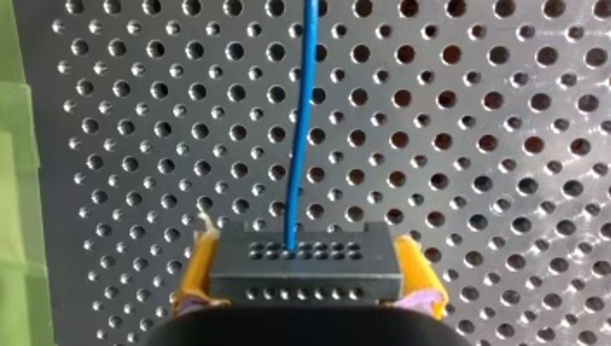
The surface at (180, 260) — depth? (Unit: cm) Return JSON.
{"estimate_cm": 29}
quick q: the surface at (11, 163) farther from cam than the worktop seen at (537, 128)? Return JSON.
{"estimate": true}
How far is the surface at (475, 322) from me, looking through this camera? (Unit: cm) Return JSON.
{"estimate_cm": 28}
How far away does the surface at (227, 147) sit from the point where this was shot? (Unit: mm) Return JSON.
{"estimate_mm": 266}
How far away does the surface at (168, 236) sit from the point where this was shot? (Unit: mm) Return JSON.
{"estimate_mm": 291}
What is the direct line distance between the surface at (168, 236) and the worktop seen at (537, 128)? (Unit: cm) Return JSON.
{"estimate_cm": 20}
